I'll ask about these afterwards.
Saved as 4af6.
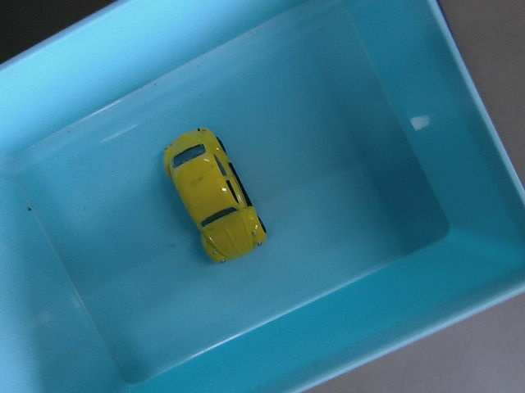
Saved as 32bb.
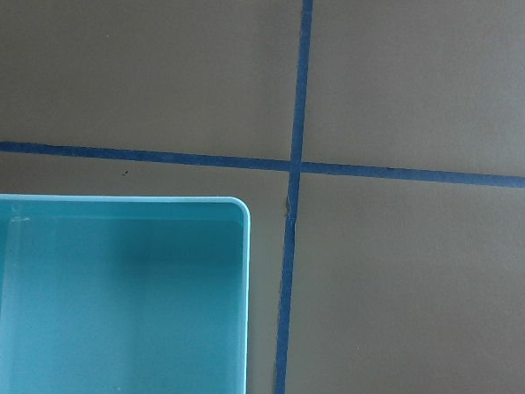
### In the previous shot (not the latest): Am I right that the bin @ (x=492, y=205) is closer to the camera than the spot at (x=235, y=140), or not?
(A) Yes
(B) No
(A)

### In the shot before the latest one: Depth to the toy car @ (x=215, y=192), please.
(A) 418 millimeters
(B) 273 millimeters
(B)

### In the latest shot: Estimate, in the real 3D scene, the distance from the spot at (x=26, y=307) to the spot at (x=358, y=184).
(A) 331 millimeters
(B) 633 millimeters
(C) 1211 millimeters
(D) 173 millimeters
(A)

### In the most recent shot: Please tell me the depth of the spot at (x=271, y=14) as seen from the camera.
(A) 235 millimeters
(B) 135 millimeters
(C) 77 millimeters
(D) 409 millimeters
(D)

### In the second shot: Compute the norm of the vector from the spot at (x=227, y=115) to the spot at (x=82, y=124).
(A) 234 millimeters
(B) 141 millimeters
(B)

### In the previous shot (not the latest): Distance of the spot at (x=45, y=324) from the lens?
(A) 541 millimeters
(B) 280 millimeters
(B)

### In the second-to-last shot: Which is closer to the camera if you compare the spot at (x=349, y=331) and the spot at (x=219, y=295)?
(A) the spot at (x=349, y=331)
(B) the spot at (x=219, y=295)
(A)

